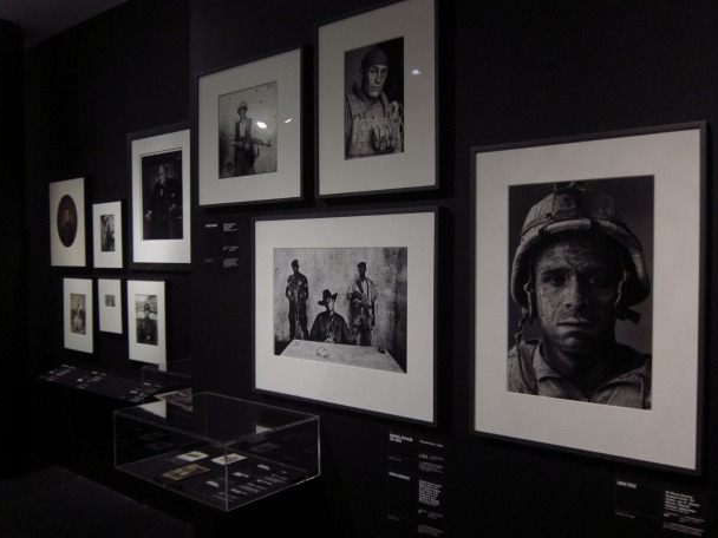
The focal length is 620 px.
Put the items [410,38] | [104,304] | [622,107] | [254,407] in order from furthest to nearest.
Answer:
1. [104,304]
2. [254,407]
3. [410,38]
4. [622,107]

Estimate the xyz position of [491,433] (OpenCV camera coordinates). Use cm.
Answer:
(49, 61, 228)

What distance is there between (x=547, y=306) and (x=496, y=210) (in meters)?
0.39

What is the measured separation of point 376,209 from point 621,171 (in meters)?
0.99

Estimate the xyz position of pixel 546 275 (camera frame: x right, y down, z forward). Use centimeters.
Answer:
(65, 2, 214)

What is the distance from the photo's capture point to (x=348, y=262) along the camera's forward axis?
2.67 m

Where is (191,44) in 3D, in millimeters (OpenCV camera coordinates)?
(-906, -1219, 3349)

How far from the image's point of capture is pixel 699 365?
186cm

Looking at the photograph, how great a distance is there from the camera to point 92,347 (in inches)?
201

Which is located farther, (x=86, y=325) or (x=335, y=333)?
(x=86, y=325)

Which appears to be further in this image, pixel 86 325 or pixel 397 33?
pixel 86 325

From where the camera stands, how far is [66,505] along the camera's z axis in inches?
186

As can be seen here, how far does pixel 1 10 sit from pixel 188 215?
2577 mm

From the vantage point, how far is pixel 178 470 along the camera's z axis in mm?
2622

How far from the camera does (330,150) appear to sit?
8.90ft

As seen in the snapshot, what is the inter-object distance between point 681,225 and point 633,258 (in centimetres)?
17

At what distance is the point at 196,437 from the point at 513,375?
1.26m

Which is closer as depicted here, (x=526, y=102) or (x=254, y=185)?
(x=526, y=102)

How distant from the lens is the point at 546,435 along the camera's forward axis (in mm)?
2146

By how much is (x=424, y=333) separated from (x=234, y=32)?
1.84m

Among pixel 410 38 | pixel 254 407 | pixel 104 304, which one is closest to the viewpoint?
pixel 410 38

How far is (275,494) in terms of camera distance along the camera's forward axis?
2.64 metres

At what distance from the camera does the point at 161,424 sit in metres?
2.66
